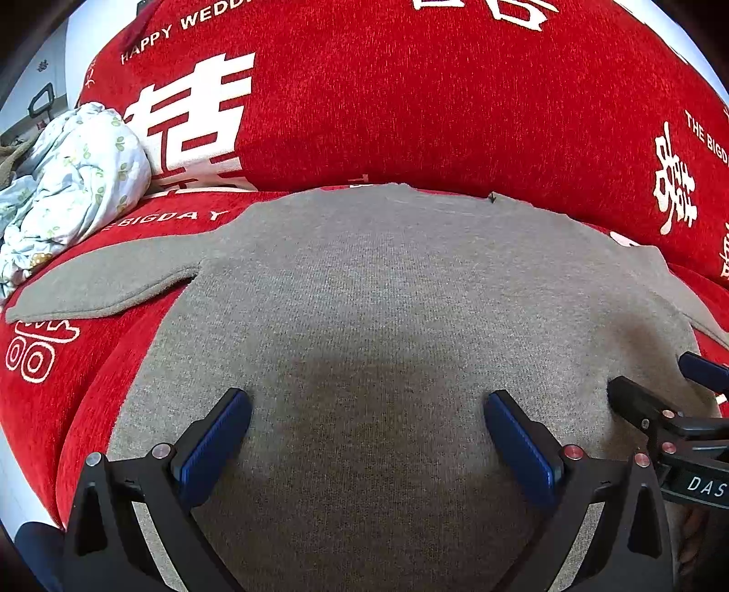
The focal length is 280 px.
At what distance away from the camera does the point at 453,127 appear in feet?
0.936

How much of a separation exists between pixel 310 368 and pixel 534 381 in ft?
0.338

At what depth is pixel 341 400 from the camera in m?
0.110

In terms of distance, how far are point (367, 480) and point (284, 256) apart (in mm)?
155

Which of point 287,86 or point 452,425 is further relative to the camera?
point 287,86

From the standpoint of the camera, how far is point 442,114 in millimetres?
277

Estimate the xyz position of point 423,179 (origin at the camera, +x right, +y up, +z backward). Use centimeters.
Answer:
(7.8, 18.0, -35.2)

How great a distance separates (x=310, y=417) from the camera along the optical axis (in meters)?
0.104

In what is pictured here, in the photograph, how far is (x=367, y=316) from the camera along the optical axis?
0.144 meters

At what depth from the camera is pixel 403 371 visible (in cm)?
11.9

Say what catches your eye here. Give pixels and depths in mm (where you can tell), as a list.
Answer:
- red sofa cover [410,91]: 268 mm
- crumpled pale blue patterned garment [78,182]
- small grey knitted sweater [374,292]: 159 mm

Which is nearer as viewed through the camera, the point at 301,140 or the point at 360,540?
the point at 360,540

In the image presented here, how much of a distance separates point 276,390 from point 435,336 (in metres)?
0.078

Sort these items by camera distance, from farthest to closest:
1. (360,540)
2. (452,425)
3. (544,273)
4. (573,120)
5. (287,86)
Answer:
1. (287,86)
2. (573,120)
3. (544,273)
4. (452,425)
5. (360,540)

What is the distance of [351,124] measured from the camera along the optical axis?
308 millimetres

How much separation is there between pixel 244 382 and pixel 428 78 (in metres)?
0.372

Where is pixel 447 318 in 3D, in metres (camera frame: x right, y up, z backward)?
(0.042, -0.004, -0.143)

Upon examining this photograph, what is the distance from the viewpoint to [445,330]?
0.137 m
